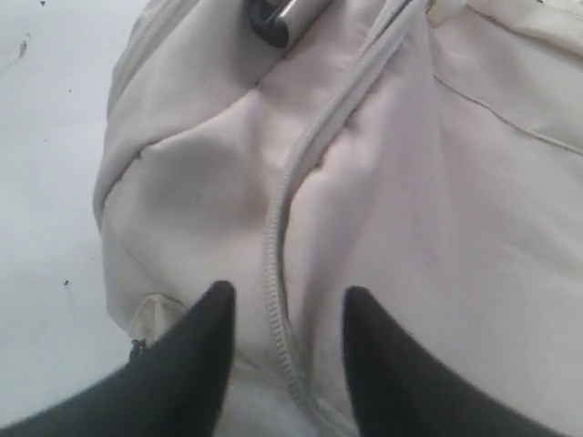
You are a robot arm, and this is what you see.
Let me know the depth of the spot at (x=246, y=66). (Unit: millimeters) 176 mm
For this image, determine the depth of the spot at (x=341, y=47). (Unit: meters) 0.177 m
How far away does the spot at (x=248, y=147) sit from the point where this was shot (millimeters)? 158 mm
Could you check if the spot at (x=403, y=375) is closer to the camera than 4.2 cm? No
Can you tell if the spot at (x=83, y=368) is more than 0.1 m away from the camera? Yes
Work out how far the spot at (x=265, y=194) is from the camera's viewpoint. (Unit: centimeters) 15.6 cm
